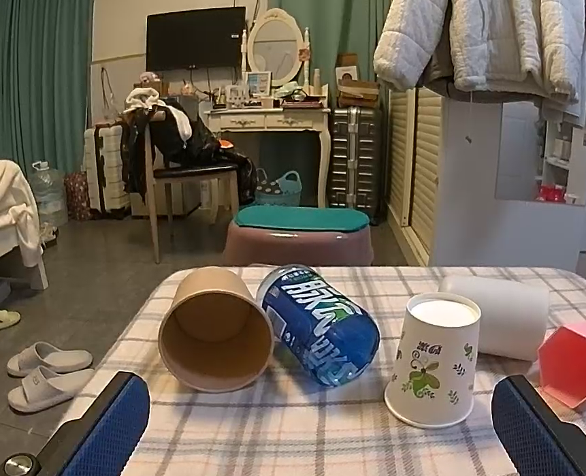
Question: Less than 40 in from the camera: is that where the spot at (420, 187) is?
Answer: No

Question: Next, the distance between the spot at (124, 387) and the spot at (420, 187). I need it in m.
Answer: Around 1.848 m, point to point.

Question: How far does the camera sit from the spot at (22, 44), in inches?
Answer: Looks like 111.0 in.

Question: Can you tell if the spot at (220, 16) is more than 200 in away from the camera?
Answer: No

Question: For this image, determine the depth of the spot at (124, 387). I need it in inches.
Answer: The depth is 3.8 in.

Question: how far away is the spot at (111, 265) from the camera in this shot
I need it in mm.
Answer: The camera is 1941 mm from the spot at (111, 265).

